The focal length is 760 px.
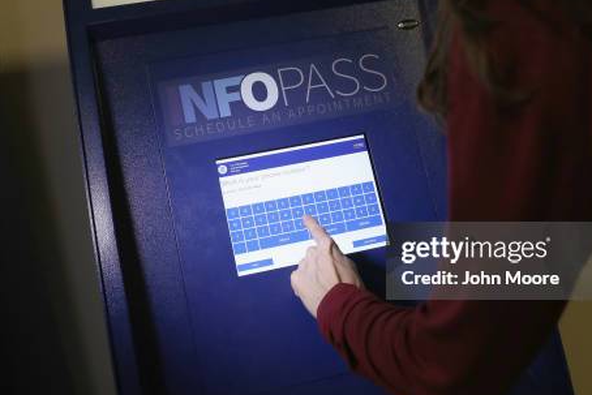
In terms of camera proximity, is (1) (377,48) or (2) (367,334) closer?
(2) (367,334)

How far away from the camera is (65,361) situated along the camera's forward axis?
1.80 m

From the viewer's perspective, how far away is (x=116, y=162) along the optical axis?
1.32m

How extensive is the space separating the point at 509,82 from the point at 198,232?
735 millimetres

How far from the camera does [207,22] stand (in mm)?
1392

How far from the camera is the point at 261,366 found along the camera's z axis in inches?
49.9

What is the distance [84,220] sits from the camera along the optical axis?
1.85 metres

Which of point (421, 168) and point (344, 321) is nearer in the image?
point (344, 321)

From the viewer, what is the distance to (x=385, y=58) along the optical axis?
1.44 m

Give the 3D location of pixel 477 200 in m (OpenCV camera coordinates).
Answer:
(0.18, 0.00, 0.74)

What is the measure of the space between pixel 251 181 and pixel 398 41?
405 mm

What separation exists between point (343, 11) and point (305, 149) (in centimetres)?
29

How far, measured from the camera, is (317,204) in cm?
134

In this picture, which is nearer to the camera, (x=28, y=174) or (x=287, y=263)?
(x=287, y=263)

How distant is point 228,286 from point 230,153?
0.77 feet

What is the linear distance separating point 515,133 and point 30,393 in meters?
1.45

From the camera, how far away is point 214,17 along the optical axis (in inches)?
54.3

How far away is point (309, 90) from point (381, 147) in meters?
0.17

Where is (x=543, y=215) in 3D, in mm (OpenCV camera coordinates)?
(232, 17, 712)

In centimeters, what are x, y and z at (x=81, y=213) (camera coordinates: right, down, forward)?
(-52, 4, 185)

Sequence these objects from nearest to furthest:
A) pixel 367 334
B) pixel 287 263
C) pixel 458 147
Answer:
pixel 458 147 → pixel 367 334 → pixel 287 263

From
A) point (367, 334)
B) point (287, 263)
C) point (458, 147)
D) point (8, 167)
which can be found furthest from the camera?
point (8, 167)

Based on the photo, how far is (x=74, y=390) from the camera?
5.90 ft
